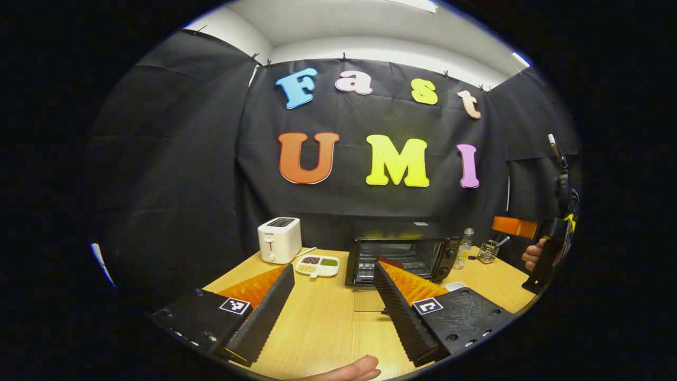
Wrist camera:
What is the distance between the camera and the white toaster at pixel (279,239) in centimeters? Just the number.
54.0

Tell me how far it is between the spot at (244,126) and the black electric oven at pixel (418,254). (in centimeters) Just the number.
106.8

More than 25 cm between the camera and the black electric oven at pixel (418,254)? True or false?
True.

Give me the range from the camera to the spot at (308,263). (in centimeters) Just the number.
55.8

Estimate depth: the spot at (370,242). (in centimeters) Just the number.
41.7

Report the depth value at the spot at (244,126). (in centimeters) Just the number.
73.7

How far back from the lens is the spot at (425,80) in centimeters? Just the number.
77.8

